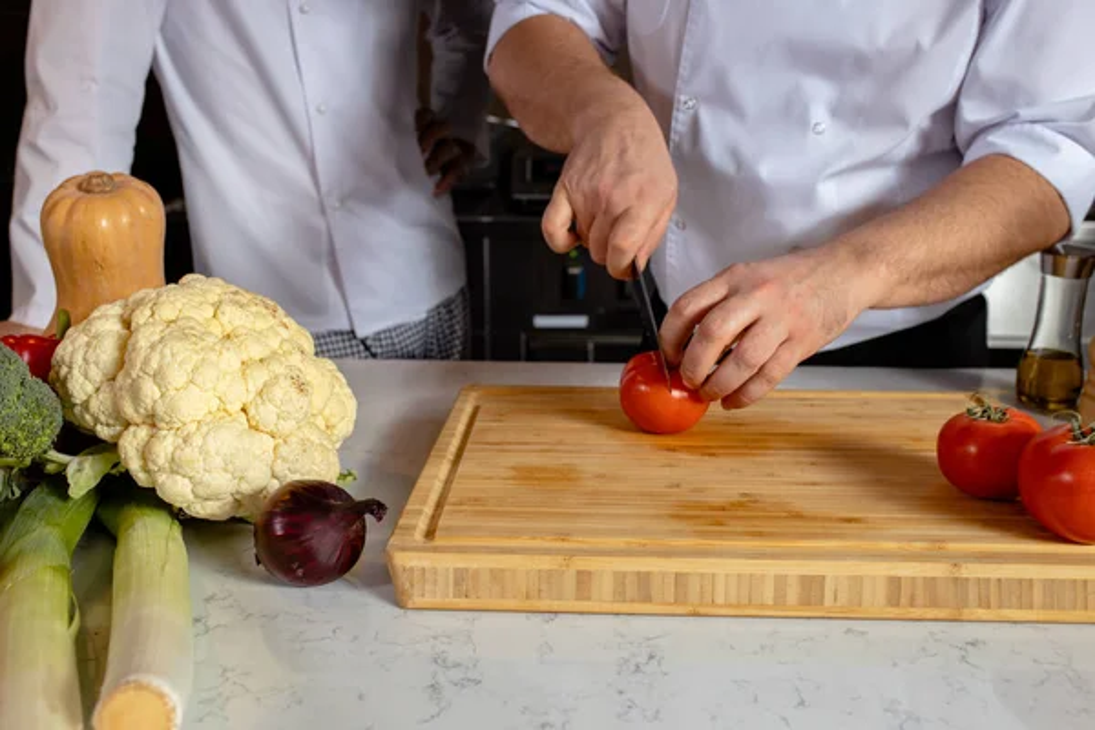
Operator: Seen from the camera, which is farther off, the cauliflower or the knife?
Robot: the knife
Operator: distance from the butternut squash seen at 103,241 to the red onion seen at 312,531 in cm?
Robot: around 31 cm
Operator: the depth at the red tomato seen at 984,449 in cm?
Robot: around 115 cm
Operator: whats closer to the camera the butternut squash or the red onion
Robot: the red onion
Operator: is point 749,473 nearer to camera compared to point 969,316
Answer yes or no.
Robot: yes
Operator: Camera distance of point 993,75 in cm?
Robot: around 138 cm
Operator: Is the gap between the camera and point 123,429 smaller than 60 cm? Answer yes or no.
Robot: no
